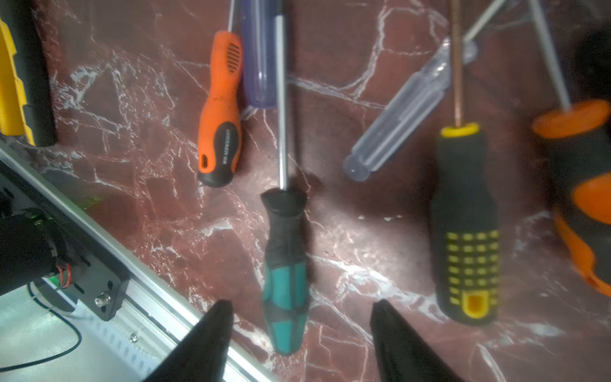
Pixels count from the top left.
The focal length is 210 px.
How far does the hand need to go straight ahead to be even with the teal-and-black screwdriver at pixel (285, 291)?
2.3cm
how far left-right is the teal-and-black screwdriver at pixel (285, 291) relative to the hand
1.0cm left
